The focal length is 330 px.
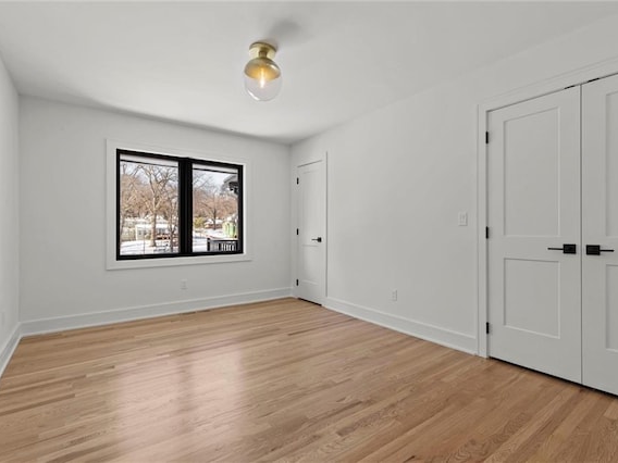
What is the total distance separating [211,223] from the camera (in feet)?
16.1

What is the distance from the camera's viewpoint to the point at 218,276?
4.81 m

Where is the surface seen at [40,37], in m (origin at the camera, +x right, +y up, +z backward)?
(-1.96, 1.42, -2.45)

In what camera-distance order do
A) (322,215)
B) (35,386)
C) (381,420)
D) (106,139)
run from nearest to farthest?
1. (381,420)
2. (35,386)
3. (106,139)
4. (322,215)

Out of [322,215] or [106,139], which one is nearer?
[106,139]

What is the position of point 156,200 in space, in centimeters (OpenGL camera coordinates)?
(-203, 41, -446)

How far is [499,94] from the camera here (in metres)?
2.79

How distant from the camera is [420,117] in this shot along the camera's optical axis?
11.2 ft

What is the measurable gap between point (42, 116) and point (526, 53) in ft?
15.3

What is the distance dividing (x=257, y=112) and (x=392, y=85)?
160 centimetres

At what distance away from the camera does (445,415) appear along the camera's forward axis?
1990 millimetres

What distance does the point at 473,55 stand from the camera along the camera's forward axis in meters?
2.71

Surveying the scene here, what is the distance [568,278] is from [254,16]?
2864mm

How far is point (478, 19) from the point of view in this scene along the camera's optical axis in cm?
224

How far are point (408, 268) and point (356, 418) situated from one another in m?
1.92

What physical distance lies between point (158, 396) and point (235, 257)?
9.28 ft

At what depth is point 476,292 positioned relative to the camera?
9.69 ft

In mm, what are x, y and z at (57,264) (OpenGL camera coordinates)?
(-2771, -364, -3690)

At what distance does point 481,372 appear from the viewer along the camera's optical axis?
2.59 meters

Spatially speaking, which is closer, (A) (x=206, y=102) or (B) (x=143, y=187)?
(A) (x=206, y=102)

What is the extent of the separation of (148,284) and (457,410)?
371cm

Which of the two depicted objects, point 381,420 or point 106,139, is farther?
point 106,139

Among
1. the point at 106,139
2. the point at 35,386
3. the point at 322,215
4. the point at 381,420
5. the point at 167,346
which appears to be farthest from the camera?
the point at 322,215
